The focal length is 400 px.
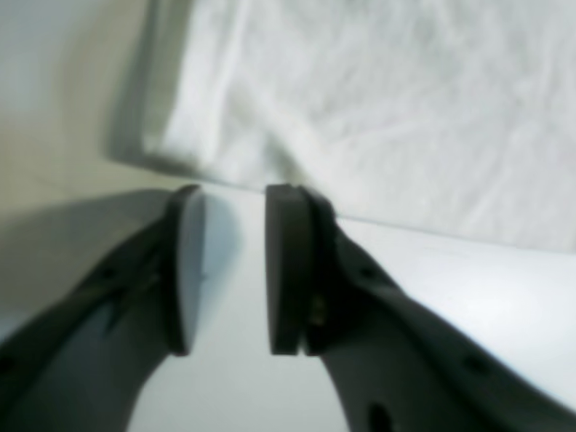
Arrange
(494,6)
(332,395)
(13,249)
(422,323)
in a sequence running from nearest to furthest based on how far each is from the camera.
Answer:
(422,323) < (13,249) < (332,395) < (494,6)

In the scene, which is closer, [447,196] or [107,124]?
[107,124]

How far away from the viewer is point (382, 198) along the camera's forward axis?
0.502 feet

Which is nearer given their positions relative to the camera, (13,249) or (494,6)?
(13,249)

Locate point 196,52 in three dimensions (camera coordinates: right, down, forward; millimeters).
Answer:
(-27, -47, 114)

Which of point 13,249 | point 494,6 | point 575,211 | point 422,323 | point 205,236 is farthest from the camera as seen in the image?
point 575,211

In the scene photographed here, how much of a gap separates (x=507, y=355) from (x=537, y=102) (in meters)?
0.12

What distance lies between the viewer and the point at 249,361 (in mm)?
124

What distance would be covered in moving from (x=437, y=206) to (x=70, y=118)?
139mm

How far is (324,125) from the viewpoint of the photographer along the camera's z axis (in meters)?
0.14

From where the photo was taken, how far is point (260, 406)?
0.13 meters

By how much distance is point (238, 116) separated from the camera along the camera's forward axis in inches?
4.76

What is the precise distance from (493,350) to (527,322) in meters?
0.03

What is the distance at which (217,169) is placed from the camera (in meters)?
0.12

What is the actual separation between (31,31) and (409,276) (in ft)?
0.49

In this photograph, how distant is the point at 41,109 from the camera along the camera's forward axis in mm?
93

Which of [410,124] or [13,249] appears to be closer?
[13,249]

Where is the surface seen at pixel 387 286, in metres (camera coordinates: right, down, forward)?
(0.019, 0.014, 0.079)

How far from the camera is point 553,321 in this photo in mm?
221

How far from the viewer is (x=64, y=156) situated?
0.313ft

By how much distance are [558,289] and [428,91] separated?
138 mm

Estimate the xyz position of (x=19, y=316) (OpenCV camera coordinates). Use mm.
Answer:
(-66, 25, 90)

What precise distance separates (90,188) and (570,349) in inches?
10.24
